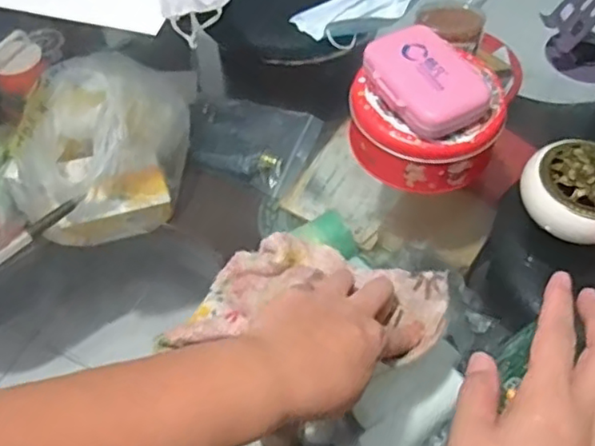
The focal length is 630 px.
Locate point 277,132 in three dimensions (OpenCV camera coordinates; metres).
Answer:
(-0.025, -0.115, 0.788)

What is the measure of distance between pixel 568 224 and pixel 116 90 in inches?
18.86

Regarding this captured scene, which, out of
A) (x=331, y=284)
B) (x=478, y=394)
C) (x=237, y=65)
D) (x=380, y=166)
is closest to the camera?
(x=478, y=394)

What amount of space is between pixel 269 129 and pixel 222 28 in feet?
0.651

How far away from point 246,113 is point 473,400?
558mm

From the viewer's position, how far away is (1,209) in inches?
28.28

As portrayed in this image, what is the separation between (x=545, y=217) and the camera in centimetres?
50.0

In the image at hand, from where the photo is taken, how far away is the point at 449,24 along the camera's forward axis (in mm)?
568

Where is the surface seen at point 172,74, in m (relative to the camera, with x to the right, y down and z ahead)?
(-0.173, -0.205, 0.863)

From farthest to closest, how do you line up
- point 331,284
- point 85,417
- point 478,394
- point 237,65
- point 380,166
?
point 237,65 → point 380,166 → point 331,284 → point 478,394 → point 85,417

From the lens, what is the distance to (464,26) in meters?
0.567

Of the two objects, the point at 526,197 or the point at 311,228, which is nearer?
the point at 526,197

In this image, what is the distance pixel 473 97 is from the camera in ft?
1.600

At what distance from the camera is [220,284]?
490mm

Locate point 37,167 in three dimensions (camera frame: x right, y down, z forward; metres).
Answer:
(-0.266, -0.058, 0.657)

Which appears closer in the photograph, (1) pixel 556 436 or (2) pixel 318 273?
(1) pixel 556 436

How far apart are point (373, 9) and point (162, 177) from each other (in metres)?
0.304

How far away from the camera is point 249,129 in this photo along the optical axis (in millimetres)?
789

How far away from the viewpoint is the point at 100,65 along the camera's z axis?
687 millimetres

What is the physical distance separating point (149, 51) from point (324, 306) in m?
0.637

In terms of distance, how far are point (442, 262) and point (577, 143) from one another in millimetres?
183

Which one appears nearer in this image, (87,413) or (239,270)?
(87,413)

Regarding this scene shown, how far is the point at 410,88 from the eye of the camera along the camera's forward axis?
1.625 feet
